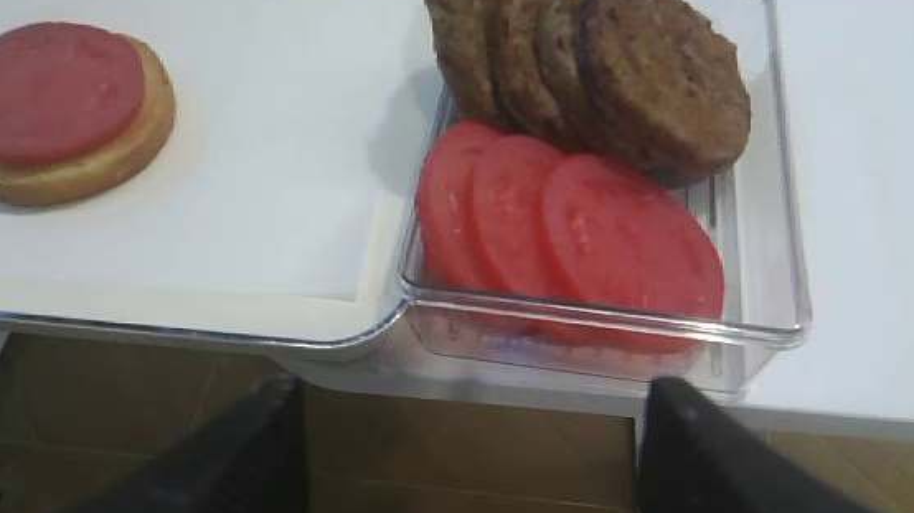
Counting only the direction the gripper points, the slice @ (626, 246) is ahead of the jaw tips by 6.8 inches.
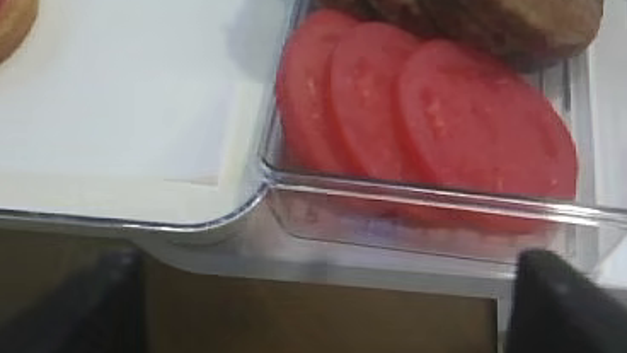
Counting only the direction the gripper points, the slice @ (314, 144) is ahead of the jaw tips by 6.2 inches.
